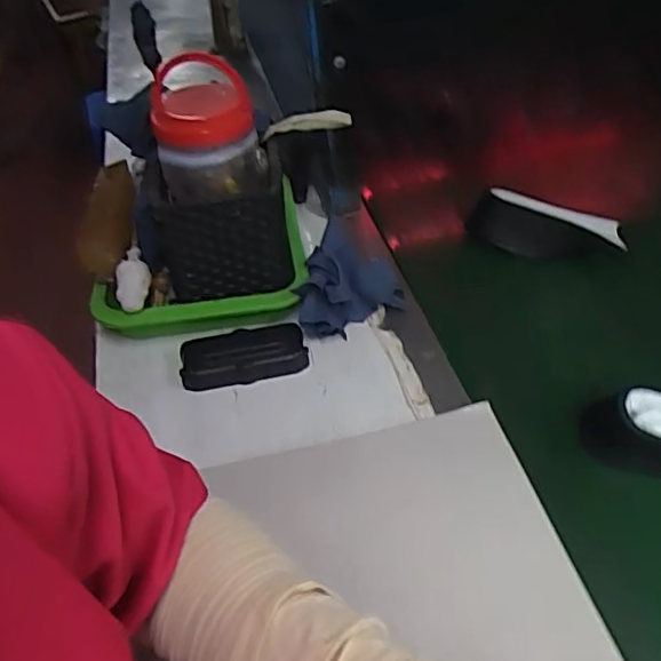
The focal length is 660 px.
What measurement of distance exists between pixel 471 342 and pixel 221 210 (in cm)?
36.1

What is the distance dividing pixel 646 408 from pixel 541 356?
0.269 metres

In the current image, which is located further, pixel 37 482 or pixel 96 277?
pixel 96 277

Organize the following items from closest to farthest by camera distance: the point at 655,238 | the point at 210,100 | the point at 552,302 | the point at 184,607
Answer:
the point at 184,607 → the point at 210,100 → the point at 655,238 → the point at 552,302

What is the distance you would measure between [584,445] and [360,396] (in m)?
0.184

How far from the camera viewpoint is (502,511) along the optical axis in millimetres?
463

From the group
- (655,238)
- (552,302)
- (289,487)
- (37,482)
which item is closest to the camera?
(37,482)

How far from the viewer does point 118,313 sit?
0.578 metres

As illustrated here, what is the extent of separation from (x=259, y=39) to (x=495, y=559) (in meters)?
0.933

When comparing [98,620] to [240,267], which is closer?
[98,620]

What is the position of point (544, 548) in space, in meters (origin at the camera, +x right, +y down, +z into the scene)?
(0.143, 0.145, 0.441)

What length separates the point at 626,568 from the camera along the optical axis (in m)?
0.518

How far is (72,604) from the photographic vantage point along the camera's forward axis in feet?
0.756

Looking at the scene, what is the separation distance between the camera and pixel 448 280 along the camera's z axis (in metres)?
0.758

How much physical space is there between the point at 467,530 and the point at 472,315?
13.71 inches

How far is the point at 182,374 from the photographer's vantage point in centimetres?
57.7

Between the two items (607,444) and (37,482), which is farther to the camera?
(607,444)

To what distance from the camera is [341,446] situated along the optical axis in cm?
51.2

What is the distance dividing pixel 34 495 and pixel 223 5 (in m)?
1.091

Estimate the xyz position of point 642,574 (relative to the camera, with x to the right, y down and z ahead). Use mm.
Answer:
(240, 188, 509)

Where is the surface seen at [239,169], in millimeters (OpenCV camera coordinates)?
(-78, -138, 567)

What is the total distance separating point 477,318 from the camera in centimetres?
76.6

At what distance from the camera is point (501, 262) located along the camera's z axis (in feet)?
2.402
